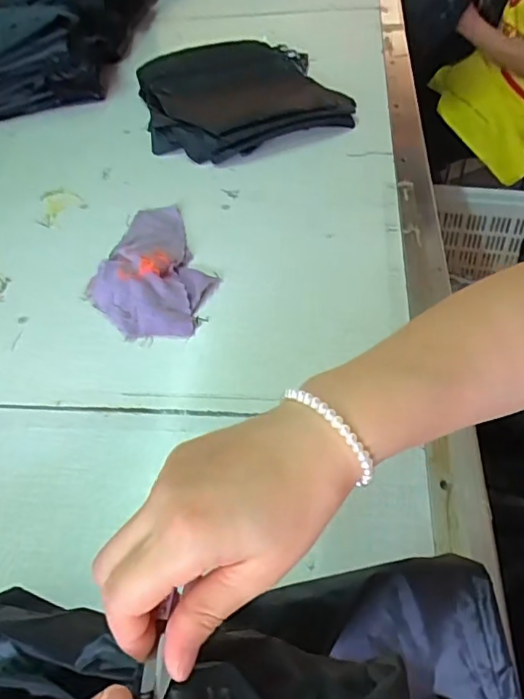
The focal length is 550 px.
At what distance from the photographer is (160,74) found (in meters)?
1.016

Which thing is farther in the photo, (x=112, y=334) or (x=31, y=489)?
(x=112, y=334)

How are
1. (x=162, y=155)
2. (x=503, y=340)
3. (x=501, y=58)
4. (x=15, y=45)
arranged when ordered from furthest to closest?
(x=501, y=58), (x=15, y=45), (x=162, y=155), (x=503, y=340)

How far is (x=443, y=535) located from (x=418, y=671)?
4.84 inches

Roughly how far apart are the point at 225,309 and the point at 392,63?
2.386 feet

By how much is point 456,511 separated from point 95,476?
33.2cm

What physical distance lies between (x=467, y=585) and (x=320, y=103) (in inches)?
31.25

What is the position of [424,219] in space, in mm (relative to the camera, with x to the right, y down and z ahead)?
(220, -177, 741)

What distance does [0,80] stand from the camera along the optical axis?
3.312 ft

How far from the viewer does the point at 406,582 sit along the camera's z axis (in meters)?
0.356

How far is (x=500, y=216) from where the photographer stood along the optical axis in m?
1.503

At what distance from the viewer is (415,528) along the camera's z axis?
0.458 m

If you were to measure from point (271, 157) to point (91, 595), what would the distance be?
68.5cm

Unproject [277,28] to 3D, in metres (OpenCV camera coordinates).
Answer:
(0.041, -0.869, 1.479)

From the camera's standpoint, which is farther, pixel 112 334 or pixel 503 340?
pixel 112 334

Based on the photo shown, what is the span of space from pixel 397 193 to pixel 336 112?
0.226 metres

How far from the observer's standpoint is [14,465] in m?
0.538

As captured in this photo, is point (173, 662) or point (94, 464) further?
point (94, 464)

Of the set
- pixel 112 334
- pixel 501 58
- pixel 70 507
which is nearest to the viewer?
pixel 70 507

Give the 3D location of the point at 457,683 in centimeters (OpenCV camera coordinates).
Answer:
(13.0, 22.2, 36.2)

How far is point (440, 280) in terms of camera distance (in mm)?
656

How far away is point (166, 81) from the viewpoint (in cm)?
100.0

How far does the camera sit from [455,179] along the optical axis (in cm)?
207.9
